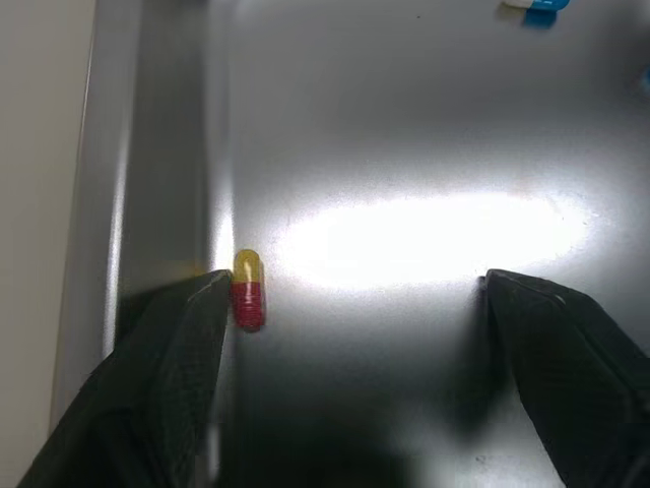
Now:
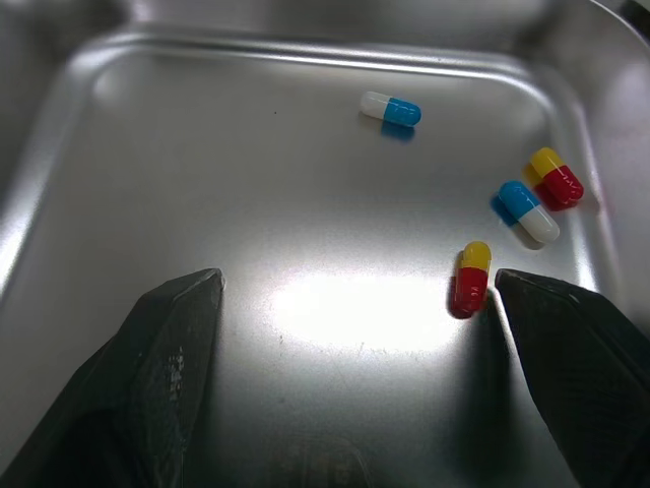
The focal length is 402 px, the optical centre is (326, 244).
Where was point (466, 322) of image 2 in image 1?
moved
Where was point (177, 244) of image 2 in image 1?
[361, 160]
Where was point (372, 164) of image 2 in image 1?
[525, 57]
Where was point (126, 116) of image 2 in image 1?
[267, 44]
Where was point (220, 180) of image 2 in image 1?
[383, 94]
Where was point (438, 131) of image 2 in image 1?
[583, 13]
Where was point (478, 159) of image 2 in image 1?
[631, 35]
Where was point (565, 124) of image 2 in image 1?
out of view
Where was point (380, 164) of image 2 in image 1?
[533, 55]
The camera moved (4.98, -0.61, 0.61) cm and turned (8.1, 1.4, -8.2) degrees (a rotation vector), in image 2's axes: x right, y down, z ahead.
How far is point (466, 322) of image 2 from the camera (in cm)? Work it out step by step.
In image 1: it moved, so can't triangulate
Depth ≈ 10.2 cm
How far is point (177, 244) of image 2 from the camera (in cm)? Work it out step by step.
In image 1: (361, 160)
Lens distortion: small
Without the rotation = (361, 160) rotated by (-8.1, -1.4, 8.2) degrees = (358, 223)
Shift in x = 358 - 177 = 181 px
Pixels from centre = 358 - 326 = 32 px
Depth = (focal length * move right - pixels from centre * move ahead) / shift = (402 * 4.98 - 32 * 0.61) / 181 = (2001.96 - 19.52) / 181 = 1982.44 / 181 = 11.0 cm
